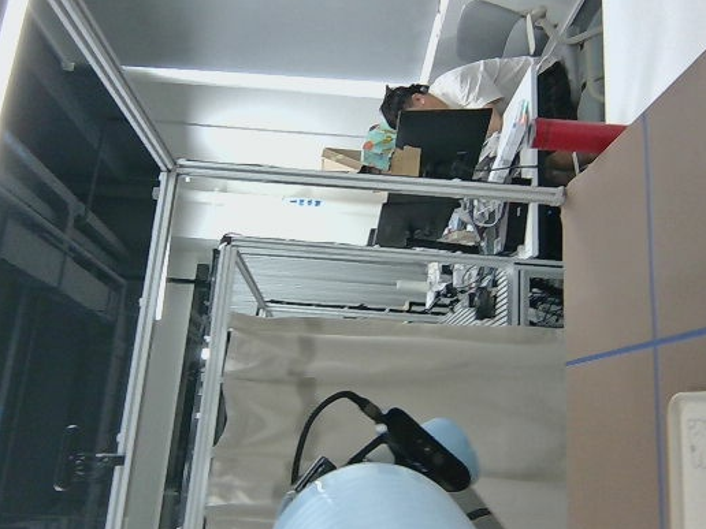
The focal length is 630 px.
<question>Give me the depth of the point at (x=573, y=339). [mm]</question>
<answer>1361 millimetres</answer>
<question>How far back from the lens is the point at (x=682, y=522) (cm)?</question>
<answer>88.7 centimetres</answer>
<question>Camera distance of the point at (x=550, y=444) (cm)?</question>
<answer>192.5 centimetres</answer>
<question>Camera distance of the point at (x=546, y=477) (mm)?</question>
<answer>1904 millimetres</answer>
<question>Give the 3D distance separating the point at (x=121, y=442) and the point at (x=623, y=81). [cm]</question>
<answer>134.7 centimetres</answer>
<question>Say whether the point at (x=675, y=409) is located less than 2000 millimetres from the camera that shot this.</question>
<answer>yes</answer>
